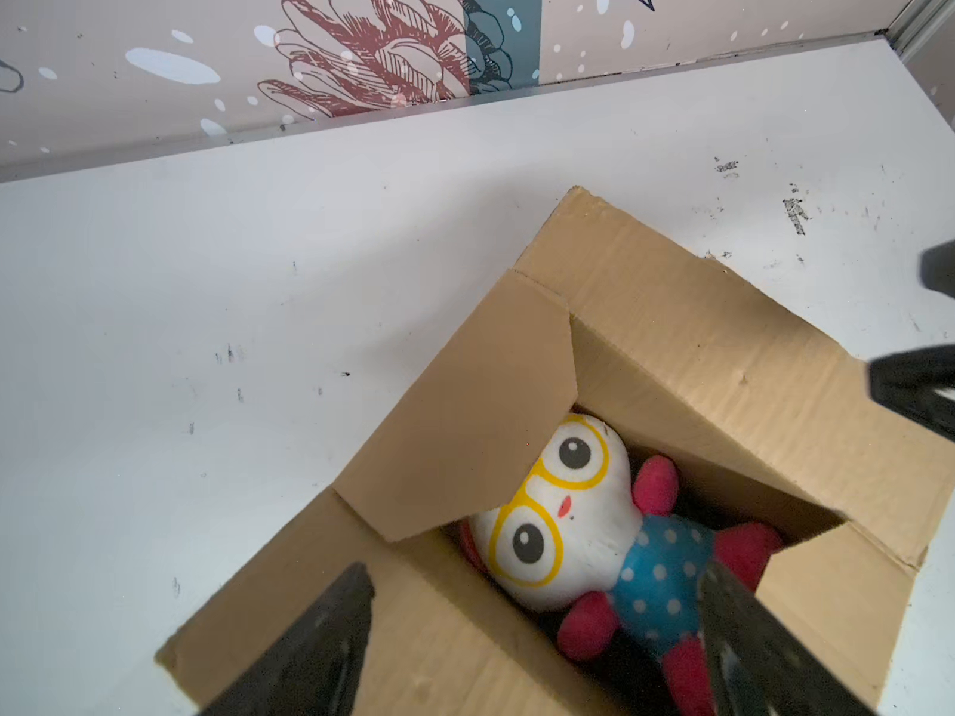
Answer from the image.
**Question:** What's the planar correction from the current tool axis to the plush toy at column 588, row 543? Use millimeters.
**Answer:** 36 millimeters right, then 117 millimeters down

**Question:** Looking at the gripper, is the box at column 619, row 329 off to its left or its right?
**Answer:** right

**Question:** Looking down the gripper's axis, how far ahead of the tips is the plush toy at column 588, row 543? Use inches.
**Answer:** 4.1 inches

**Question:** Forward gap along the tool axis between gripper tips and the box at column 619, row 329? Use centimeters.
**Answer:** 12.4 centimeters

